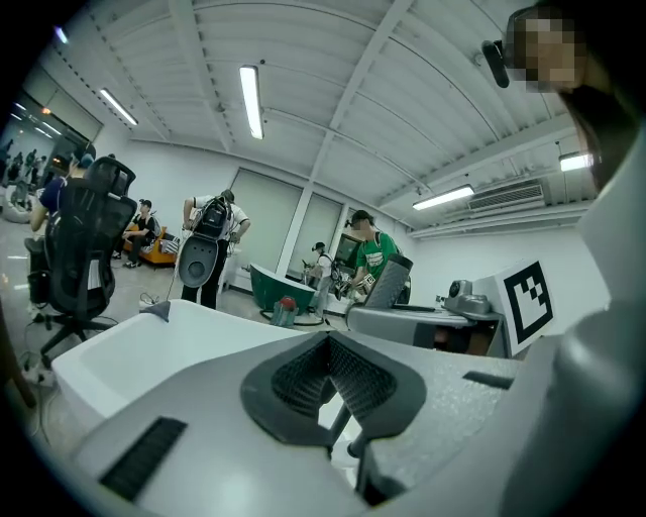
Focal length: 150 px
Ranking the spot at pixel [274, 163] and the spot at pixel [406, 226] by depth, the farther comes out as the spot at pixel [406, 226].
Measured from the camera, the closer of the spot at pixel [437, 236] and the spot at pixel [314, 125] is the spot at pixel [314, 125].
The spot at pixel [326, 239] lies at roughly 3.53 metres from the camera.
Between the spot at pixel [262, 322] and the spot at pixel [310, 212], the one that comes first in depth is the spot at pixel [262, 322].
